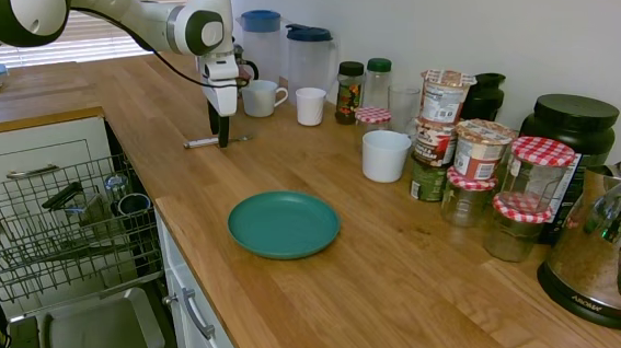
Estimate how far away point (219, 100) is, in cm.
90.7
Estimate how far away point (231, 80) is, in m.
0.910
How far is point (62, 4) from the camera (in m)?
0.498
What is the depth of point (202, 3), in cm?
82.7
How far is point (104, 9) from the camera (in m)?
0.629
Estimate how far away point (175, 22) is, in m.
0.805
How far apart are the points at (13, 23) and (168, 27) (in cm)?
39.1
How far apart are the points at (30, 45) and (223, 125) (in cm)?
52.0
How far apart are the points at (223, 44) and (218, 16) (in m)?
0.071
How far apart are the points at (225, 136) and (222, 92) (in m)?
0.128
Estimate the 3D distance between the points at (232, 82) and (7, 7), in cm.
50.4
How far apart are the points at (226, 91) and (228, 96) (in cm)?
1.2
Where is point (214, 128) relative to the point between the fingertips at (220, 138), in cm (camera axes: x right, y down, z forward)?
-2.0, -2.9, 2.4
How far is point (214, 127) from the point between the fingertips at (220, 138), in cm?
4.4
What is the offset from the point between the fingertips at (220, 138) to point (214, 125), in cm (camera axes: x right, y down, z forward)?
-1.9, -3.7, 1.9
